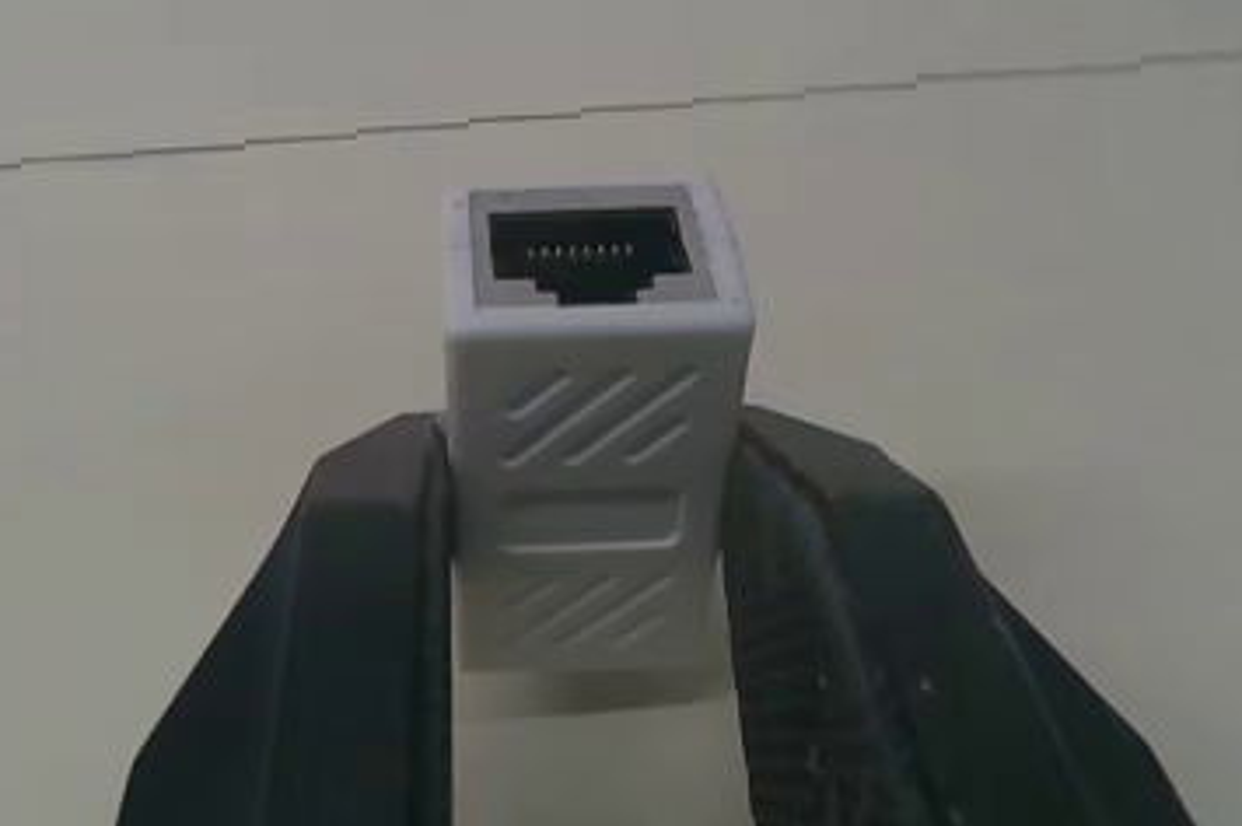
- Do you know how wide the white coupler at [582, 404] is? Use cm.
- 2.0 centimeters
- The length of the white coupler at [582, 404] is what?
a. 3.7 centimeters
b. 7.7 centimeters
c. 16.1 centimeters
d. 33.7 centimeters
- a
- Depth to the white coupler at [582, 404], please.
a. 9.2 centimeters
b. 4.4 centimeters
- a
